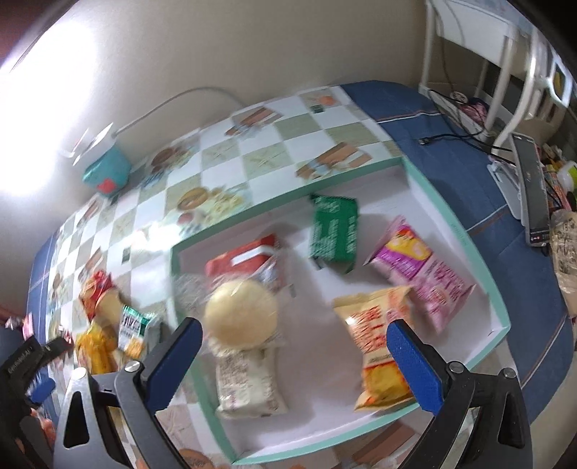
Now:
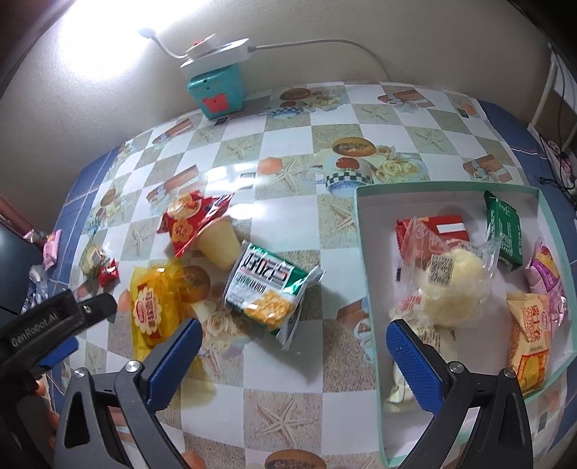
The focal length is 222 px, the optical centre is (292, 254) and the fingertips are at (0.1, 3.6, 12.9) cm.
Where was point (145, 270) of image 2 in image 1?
[81, 335]
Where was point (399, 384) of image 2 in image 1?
[220, 396]
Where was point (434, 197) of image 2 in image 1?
[248, 225]
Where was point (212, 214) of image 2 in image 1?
[102, 291]
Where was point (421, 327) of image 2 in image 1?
[226, 350]
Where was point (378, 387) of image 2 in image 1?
[202, 400]
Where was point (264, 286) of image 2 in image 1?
[131, 334]
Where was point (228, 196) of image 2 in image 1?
[109, 274]
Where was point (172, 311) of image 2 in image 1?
[98, 359]
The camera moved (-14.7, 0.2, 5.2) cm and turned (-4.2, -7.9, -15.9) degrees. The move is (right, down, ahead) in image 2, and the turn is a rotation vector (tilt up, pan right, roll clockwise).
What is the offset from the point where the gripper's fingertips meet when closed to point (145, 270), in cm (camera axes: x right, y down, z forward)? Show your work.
Same point in image 1: (81, 335)
Lens distortion: too large to triangulate
Depth ≈ 18.4 cm
Right of the camera ≈ -14.4 cm
Down from the camera ≈ 1.6 cm
From the fingertips = (right, down, depth) − fingertips = (-14.4, 1.6, 18.4) − (0.1, 3.6, 12.9) = (-14.5, -2.0, 5.5) cm
Between the fingers? no
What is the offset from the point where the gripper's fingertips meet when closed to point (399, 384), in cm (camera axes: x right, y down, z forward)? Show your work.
Same point in image 1: (220, 396)
Lens distortion: too large to triangulate
Depth ≈ 12.5 cm
Right of the camera ≈ 7.6 cm
Down from the camera ≈ 9.3 cm
From the fingertips = (right, down, depth) − fingertips = (7.6, 9.3, 12.5) − (0.1, 3.6, 12.9) = (7.5, 5.7, -0.4) cm
Between the fingers? no
